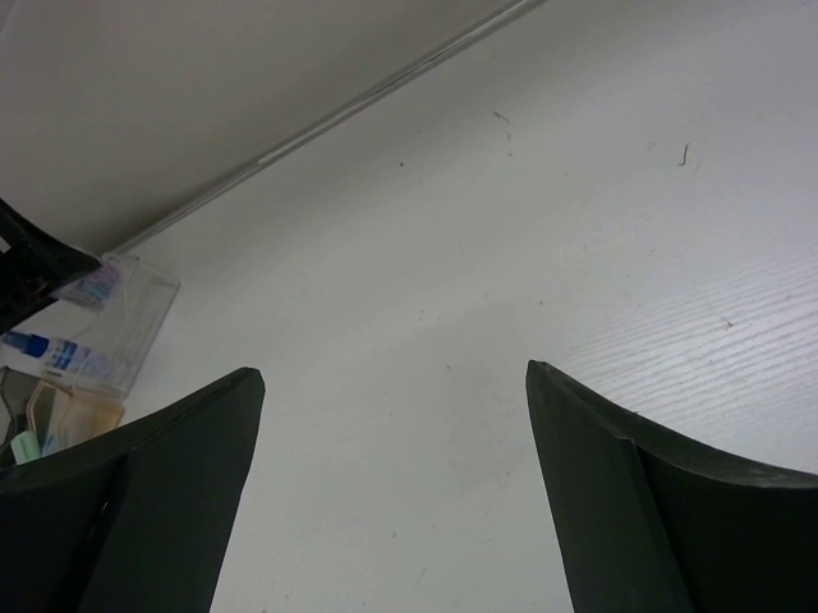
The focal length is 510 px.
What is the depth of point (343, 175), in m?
0.56
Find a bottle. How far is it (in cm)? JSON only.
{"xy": [64, 356], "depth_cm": 57.2}
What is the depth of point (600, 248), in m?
0.38
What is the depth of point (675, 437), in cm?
8.9
